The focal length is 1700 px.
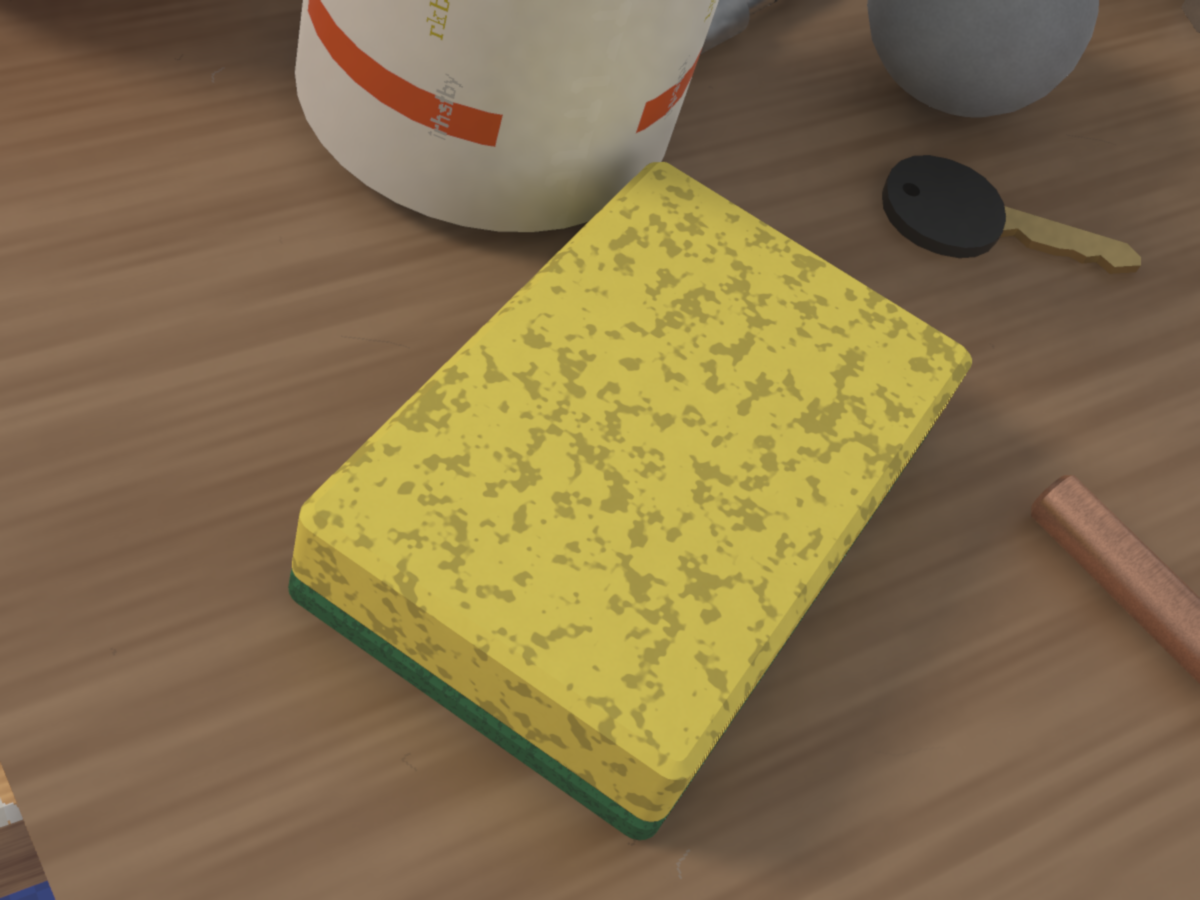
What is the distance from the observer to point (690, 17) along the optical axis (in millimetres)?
301

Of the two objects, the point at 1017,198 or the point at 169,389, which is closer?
the point at 169,389

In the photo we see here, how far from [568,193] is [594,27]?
0.041 m

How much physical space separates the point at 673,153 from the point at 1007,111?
0.076m

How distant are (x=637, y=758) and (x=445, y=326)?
0.103 metres

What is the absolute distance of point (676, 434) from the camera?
28.1 centimetres

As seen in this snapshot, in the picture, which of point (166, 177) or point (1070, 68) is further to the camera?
point (1070, 68)

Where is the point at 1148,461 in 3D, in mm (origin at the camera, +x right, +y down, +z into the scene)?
(109, 2, 336)

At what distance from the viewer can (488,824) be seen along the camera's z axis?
0.259 metres

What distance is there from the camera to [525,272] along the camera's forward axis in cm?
32.8

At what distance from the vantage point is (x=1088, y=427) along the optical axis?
1.108 feet

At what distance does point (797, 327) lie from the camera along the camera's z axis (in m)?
0.301

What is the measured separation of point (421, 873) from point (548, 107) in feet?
0.440

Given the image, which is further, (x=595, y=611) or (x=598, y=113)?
(x=598, y=113)

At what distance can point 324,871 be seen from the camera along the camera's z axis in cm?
24.8

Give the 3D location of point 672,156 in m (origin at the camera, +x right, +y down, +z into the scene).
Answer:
(0.015, -0.062, 0.357)

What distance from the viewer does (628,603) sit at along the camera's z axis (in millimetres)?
259

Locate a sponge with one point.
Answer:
[626, 491]
